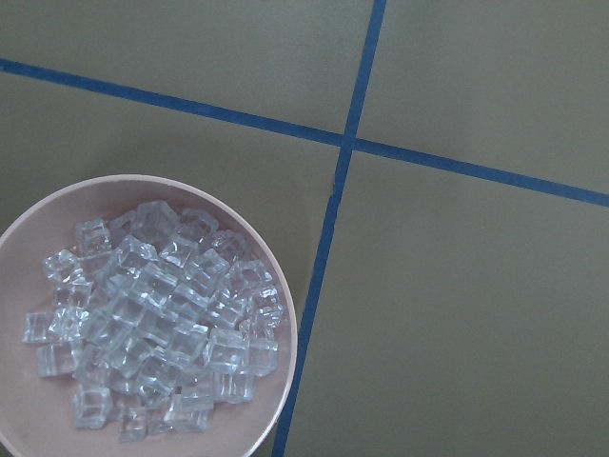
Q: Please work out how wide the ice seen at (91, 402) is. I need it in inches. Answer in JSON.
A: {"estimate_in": 1.1}
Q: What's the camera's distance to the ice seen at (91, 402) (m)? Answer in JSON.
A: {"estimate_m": 0.314}
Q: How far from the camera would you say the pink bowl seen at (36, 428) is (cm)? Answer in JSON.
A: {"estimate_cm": 29.0}
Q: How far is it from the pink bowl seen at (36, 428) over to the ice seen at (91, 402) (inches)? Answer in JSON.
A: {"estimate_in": 1.4}
